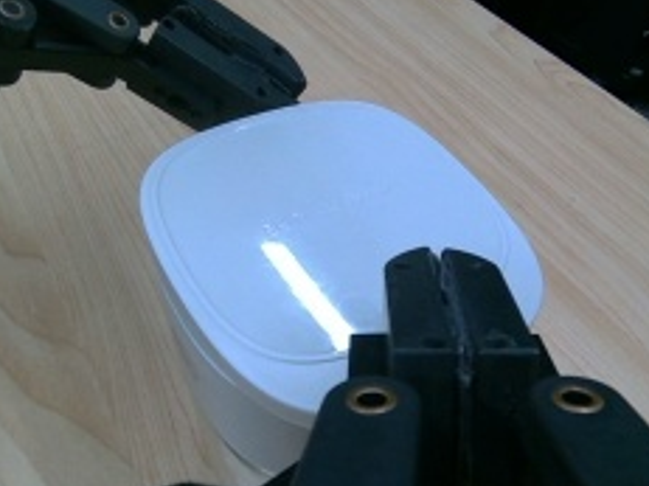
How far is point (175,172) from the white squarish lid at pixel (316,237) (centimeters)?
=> 3.3 cm
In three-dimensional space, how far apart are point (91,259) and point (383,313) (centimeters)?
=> 21.1 cm
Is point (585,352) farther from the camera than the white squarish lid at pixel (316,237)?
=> yep
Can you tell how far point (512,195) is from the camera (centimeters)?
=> 31.6 cm
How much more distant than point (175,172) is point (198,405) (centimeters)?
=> 10.5 cm
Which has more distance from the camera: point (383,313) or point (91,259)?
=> point (91,259)
